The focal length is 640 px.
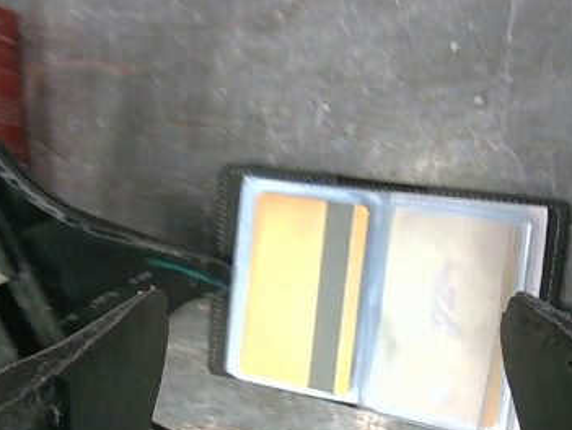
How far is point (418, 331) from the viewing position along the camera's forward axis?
0.27m

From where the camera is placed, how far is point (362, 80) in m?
0.29

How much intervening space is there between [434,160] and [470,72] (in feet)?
0.13

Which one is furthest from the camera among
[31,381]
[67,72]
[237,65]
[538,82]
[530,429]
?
[67,72]

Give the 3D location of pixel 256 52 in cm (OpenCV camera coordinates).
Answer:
(-1.4, -7.9, 31.7)

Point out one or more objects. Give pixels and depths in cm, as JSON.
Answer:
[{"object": "pale card", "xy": [434, 311], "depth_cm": 26.5}]

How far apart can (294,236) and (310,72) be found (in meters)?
0.08

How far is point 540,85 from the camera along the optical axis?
25.3 cm

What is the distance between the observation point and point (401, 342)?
27.1 cm

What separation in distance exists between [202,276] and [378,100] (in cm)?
11.4

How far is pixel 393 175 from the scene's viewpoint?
0.28 meters

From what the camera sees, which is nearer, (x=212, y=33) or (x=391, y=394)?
(x=391, y=394)

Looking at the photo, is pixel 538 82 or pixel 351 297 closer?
pixel 538 82

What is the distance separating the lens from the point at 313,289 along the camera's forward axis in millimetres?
288

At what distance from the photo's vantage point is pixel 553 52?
0.823 feet

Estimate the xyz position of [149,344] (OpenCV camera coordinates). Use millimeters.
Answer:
(-29, 28, 140)

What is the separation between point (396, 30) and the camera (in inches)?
11.12

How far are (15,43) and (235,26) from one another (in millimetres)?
151
